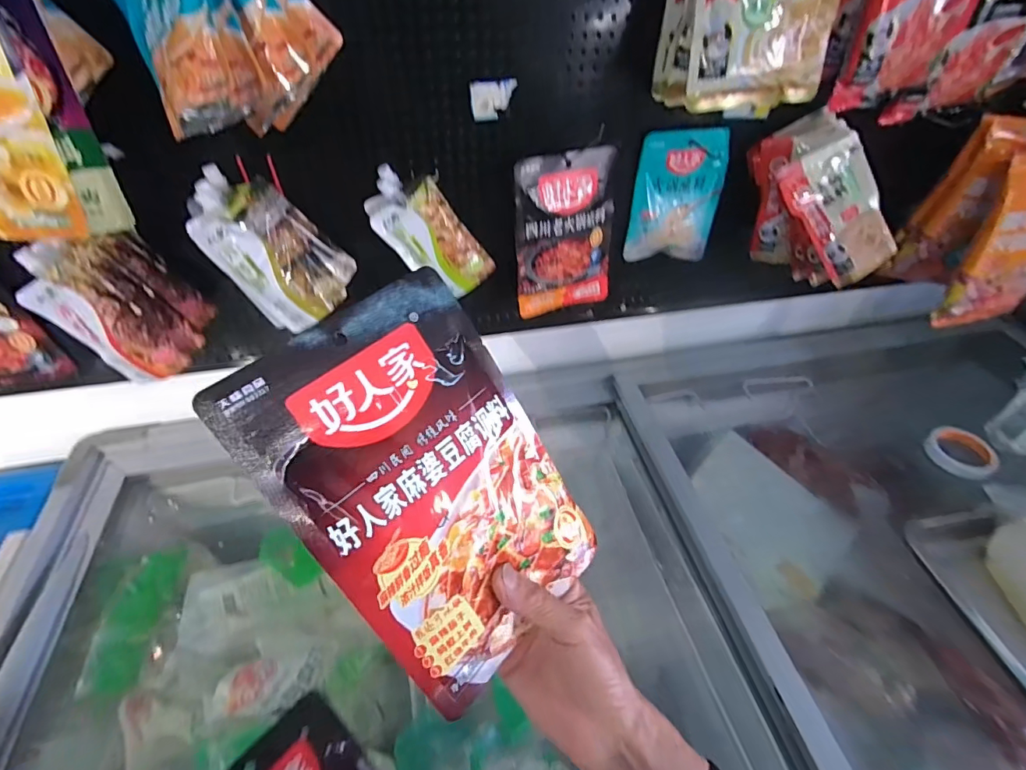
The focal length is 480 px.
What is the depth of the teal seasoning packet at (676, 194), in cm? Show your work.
Endpoints: (693, 128), (671, 257)
True size: about 18.9 cm
Size in pixels = sqrt((693 - 671)^2 + (257 - 128)^2) = 131 px
Depth = focal length * true size / size in pixels = 480 * 18.9 / 131 = 69.3 cm
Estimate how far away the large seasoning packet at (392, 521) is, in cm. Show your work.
Endpoints: (201, 390), (461, 715)
True size: about 26.4 cm
Size in pixels = sqrt((461 - 201)^2 + (715 - 390)^2) = 416 px
Depth = focal length * true size / size in pixels = 480 * 26.4 / 416 = 30.5 cm
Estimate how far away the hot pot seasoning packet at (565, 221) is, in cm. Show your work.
Endpoints: (565, 151), (568, 306)
True size: about 22.0 cm
Size in pixels = sqrt((568 - 565)^2 + (306 - 151)^2) = 155 px
Depth = focal length * true size / size in pixels = 480 * 22.0 / 155 = 68.1 cm
